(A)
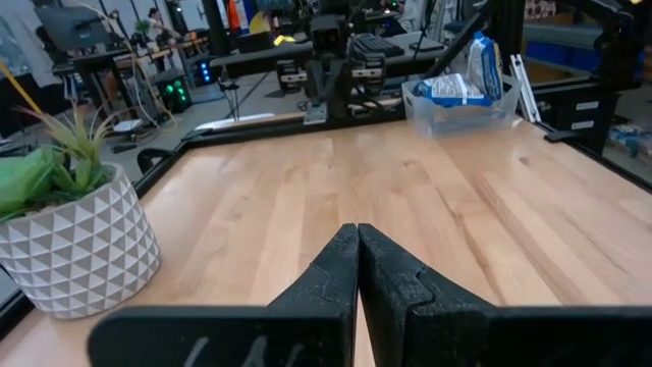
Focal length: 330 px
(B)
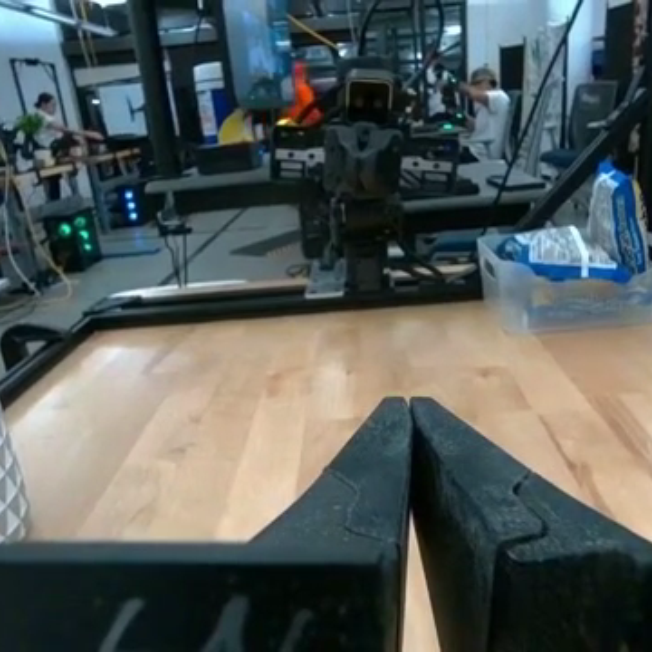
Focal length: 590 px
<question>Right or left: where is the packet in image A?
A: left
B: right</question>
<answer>B: right</answer>
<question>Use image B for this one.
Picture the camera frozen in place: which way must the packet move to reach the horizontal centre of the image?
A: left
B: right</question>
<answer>A: left</answer>
